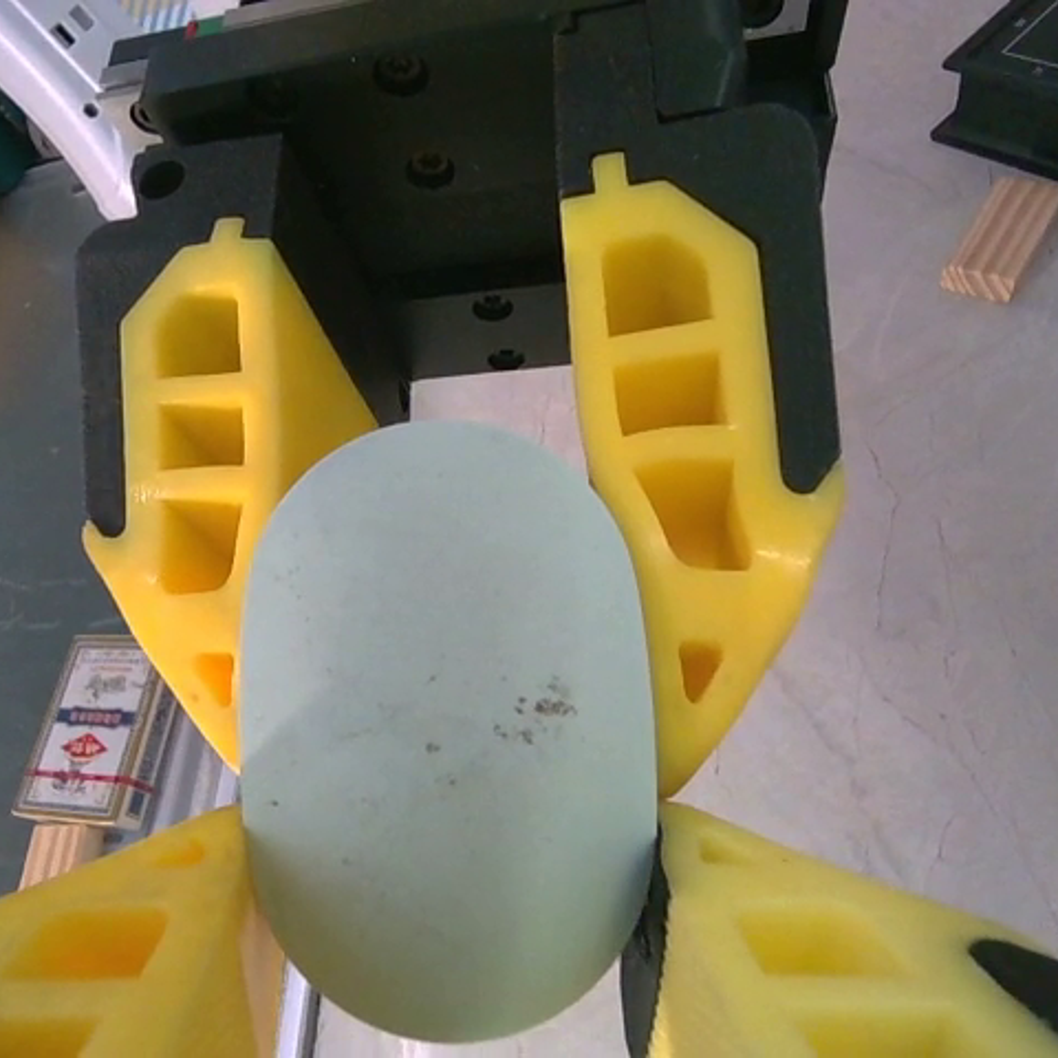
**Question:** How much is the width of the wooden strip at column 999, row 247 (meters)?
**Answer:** 0.028 meters

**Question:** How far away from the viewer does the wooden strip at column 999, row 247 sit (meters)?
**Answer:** 0.382 meters

